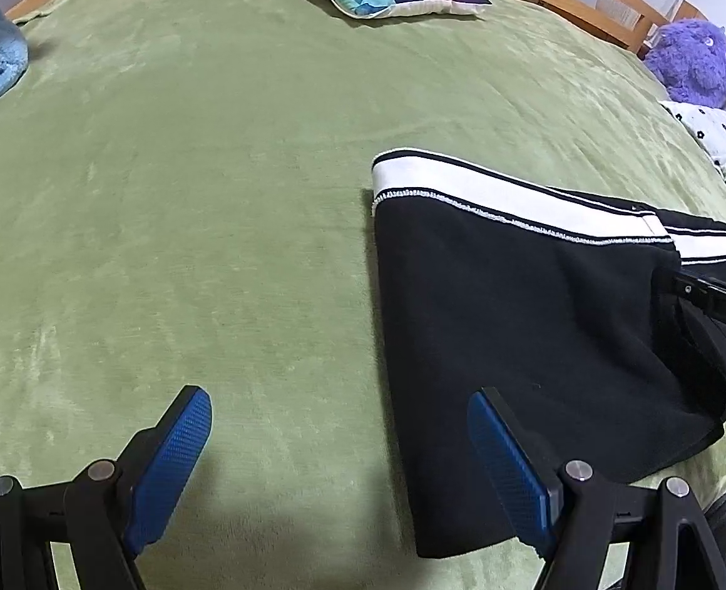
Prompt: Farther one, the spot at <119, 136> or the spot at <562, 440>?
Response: The spot at <119, 136>.

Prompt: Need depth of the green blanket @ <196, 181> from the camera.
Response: ~10.2 inches.

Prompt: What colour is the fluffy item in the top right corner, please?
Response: Purple.

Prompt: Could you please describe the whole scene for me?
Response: A black garment with a white band along its top edge lies folded on a green, blanket-like surface. Two gripper fingers with blue pads reach in from the bottom, and part of another black device is visible at the right edge. Around the far edges are a fluffy purple item, a patterned cushion-like item, a blue item and some wooden rails.

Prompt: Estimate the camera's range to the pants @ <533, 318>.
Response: ~8.9 inches.

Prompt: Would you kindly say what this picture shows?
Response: It shows a robot gripper over a green fabric surface with a folded black and white garment lying on it.

